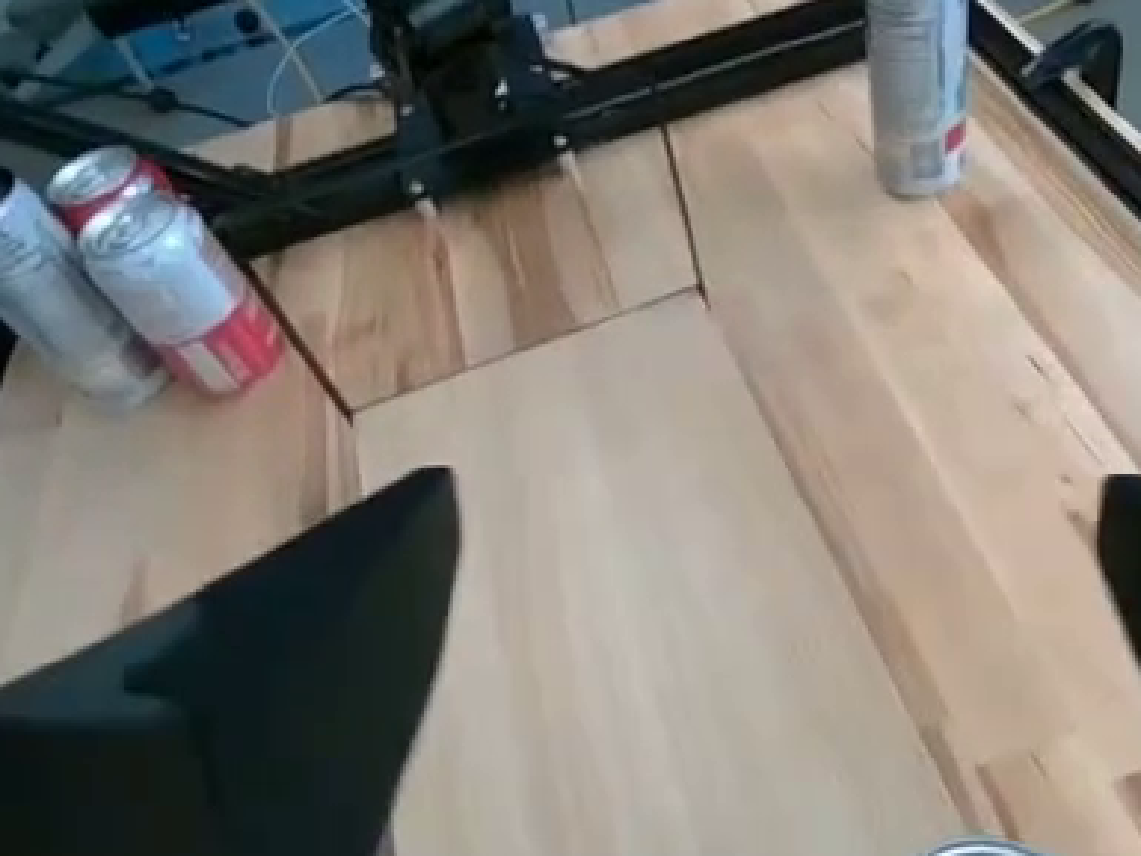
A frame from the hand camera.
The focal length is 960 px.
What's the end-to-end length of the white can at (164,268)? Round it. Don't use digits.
Thirteen centimetres.
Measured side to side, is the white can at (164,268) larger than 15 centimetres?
No.
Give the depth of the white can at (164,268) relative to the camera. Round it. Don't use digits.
Fifty-three centimetres.
